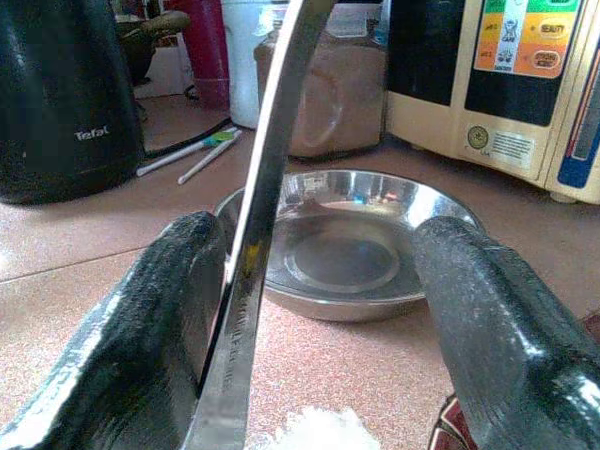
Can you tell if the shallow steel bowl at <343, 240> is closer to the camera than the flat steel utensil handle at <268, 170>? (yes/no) No
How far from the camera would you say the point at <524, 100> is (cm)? That's 28.4 centimetres.
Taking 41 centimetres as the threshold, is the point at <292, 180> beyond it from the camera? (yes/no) No
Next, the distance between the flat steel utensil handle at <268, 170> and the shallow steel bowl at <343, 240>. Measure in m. I'd say 0.200 metres.
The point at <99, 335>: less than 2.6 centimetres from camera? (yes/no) No
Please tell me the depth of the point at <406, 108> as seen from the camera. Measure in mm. Looks like 383 millimetres.
